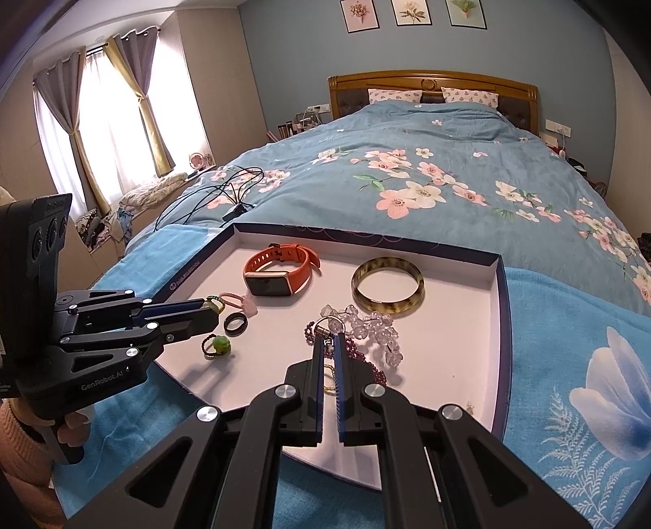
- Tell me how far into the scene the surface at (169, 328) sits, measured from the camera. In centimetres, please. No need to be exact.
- 13 cm
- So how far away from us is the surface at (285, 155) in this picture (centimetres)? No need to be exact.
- 102 cm
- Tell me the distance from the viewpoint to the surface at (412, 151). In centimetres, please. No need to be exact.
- 69 cm
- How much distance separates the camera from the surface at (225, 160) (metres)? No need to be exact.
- 2.19 m
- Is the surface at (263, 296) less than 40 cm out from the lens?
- yes
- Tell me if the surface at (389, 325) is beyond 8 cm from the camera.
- yes
